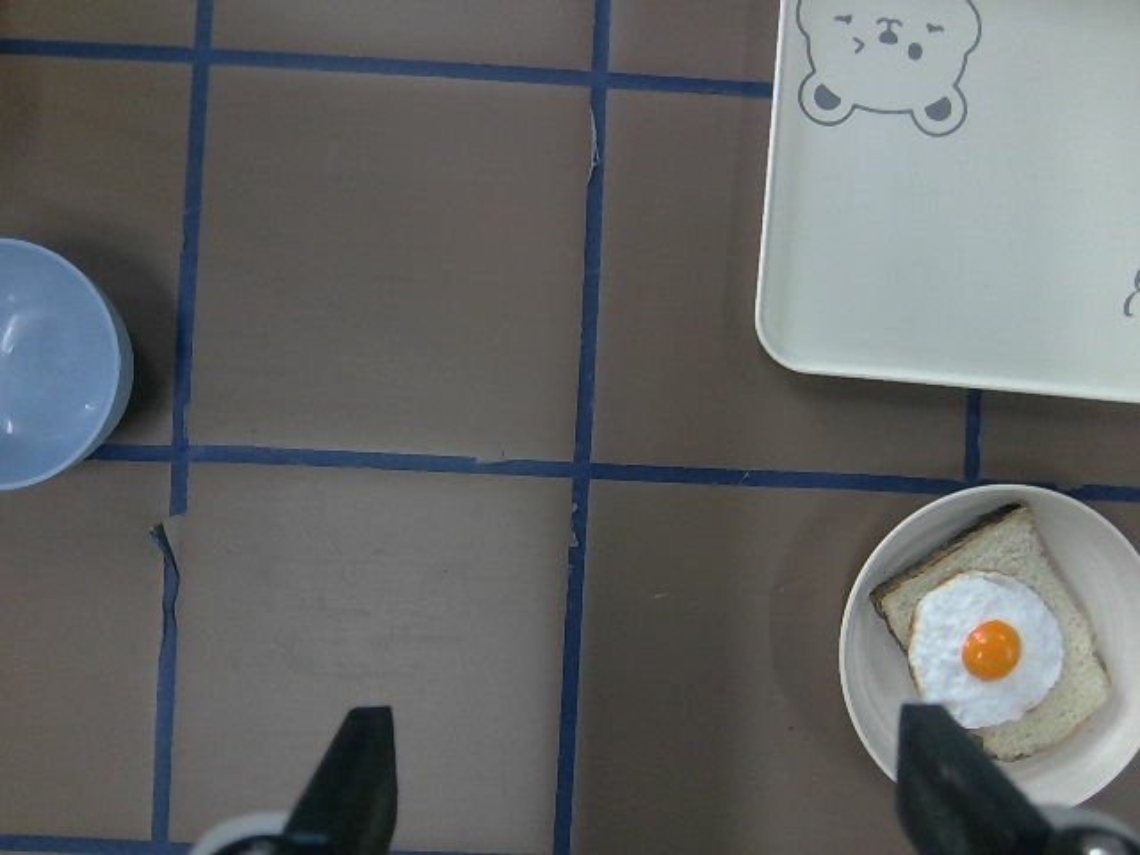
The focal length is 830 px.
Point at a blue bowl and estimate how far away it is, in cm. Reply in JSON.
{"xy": [65, 346], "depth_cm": 48.1}
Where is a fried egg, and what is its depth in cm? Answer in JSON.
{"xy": [987, 645], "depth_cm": 47.3}
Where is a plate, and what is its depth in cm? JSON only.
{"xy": [1098, 561], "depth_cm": 49.4}
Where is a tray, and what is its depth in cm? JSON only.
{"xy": [952, 241], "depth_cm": 50.7}
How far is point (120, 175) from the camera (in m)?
0.492
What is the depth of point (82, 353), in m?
0.482
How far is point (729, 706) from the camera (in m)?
0.501
